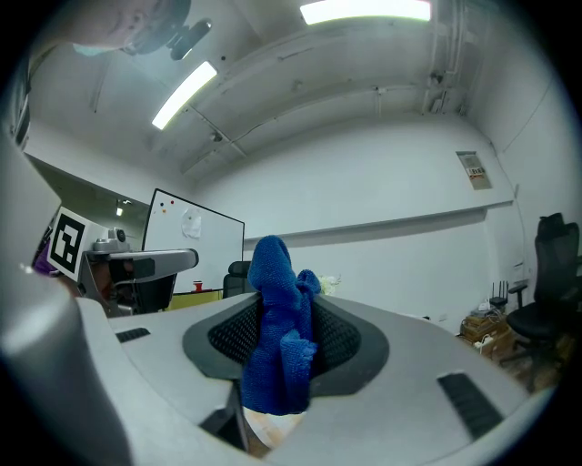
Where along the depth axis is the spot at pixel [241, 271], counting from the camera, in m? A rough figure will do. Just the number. 1.39
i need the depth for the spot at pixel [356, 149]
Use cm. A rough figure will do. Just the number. 149
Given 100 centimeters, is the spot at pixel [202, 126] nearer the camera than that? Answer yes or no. No
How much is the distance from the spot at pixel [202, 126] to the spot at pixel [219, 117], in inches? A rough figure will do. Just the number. 14
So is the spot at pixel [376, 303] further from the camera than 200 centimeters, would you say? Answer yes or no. No
